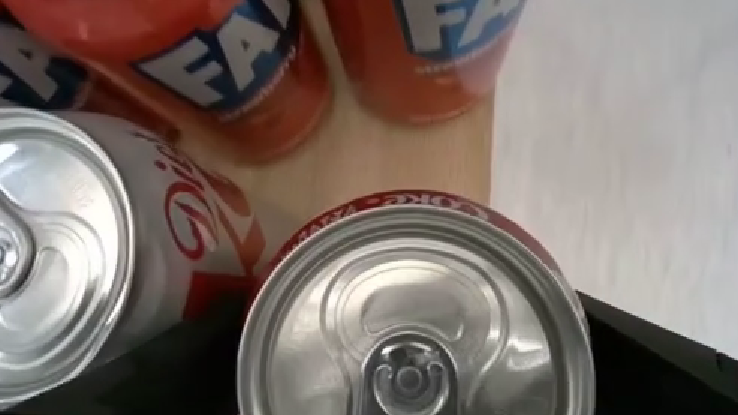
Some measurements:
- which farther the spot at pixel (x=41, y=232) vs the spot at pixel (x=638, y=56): The spot at pixel (x=638, y=56).
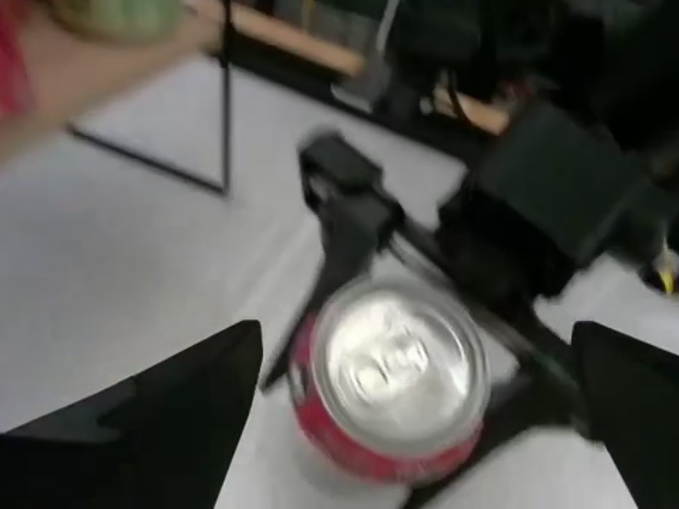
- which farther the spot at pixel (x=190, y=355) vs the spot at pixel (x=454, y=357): The spot at pixel (x=454, y=357).
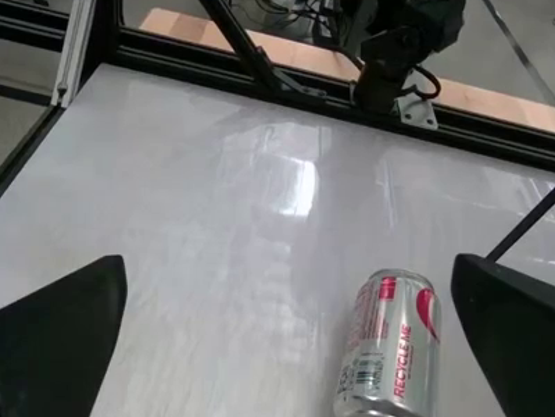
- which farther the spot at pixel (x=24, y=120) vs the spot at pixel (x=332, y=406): The spot at pixel (x=24, y=120).
